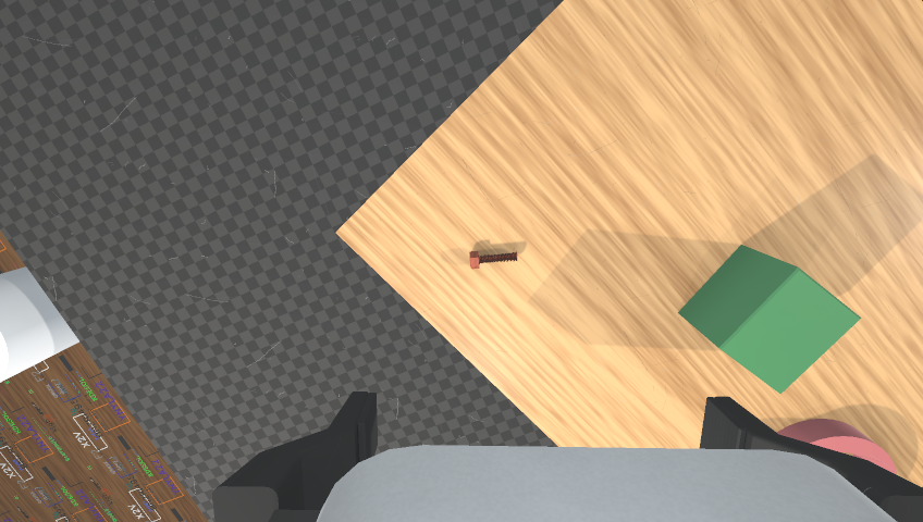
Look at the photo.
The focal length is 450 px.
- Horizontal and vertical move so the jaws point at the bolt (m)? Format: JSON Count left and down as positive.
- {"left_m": 0.002, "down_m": -0.004}
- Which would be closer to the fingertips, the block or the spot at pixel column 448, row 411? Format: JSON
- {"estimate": "block"}
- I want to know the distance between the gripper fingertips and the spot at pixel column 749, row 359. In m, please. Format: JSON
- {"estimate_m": 0.241}
